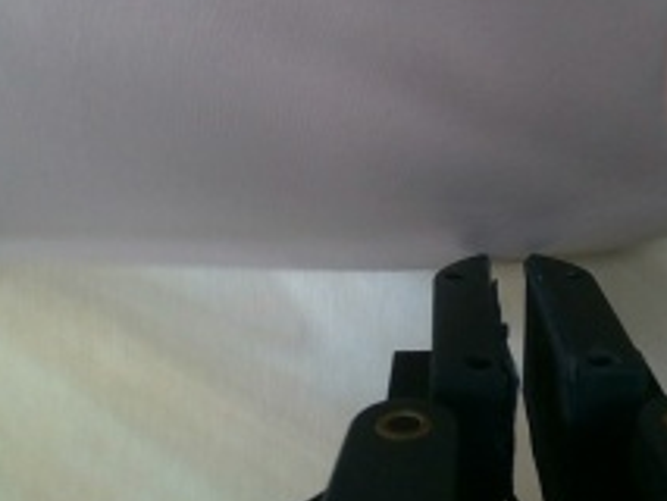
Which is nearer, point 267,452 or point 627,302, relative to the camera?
point 627,302

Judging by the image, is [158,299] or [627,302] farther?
[158,299]

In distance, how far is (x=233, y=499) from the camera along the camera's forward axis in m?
0.143

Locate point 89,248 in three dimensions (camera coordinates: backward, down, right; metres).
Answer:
(-0.128, 0.000, -0.042)

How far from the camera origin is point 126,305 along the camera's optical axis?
14.3 cm

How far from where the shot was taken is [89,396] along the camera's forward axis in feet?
0.486

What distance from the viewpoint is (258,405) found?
139 mm

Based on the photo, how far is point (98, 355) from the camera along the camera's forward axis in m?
0.147

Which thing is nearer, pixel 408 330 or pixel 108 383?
pixel 408 330

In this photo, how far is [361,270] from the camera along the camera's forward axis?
11.7 centimetres

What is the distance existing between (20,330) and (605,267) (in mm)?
116

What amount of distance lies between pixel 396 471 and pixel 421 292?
5.3 centimetres

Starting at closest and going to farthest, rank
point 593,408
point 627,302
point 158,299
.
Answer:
point 593,408
point 627,302
point 158,299

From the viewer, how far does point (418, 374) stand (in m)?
0.087

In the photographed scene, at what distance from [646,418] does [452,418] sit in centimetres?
2.0

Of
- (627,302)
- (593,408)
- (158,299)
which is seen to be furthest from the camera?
(158,299)

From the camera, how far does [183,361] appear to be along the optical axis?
142 mm

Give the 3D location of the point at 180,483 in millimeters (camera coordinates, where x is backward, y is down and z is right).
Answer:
(-145, 48, -30)

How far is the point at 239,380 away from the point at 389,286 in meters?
0.041

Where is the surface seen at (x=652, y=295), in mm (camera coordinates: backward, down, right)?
(-118, 8, 59)

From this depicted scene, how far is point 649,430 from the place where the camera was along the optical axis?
0.211 ft

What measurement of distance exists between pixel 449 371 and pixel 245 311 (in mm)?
69

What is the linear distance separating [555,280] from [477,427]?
2.7 centimetres
